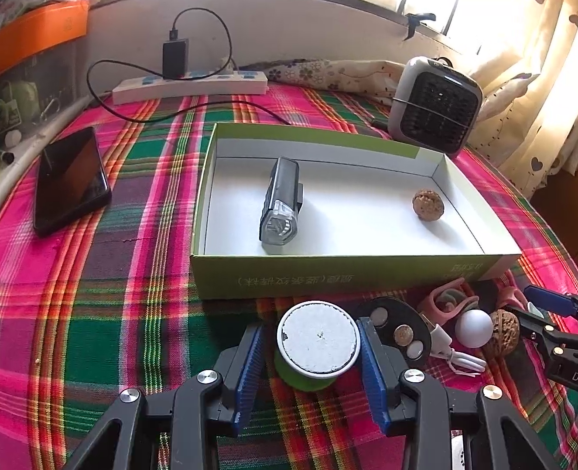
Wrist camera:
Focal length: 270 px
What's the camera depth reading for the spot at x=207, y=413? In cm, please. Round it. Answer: 6
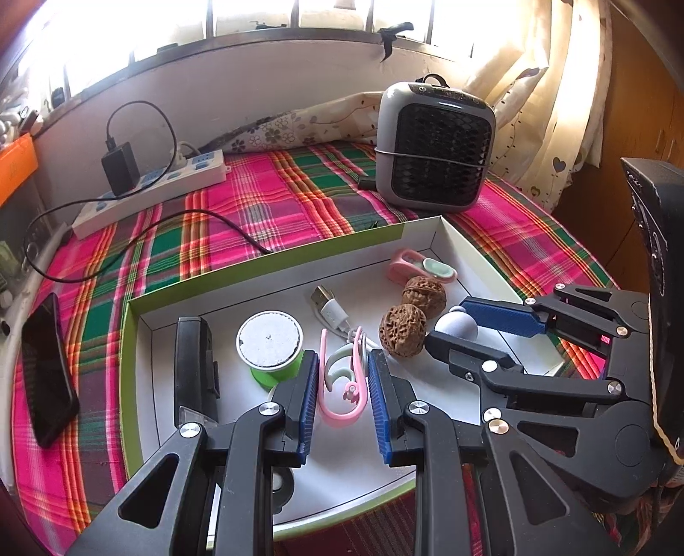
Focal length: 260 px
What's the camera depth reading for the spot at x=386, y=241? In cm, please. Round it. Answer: 19
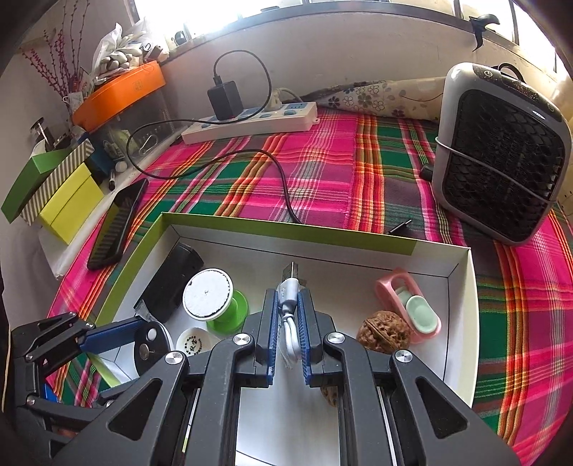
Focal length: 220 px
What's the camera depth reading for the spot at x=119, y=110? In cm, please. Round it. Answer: 30
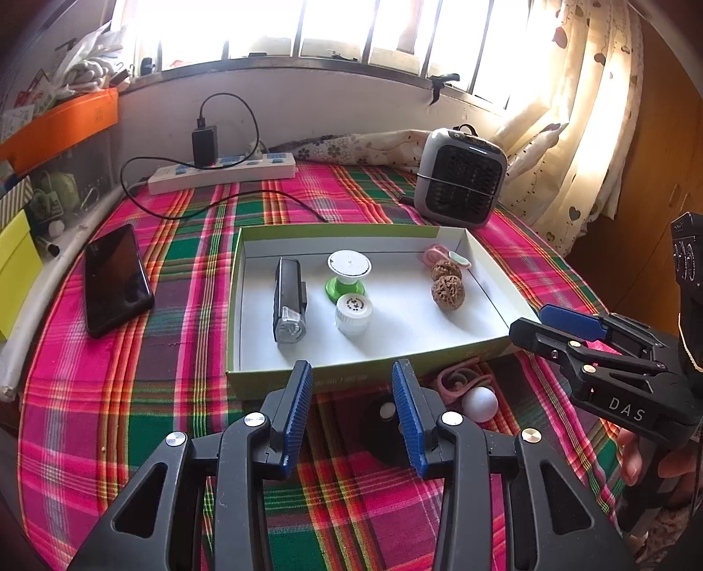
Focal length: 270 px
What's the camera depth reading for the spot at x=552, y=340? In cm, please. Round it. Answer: 13
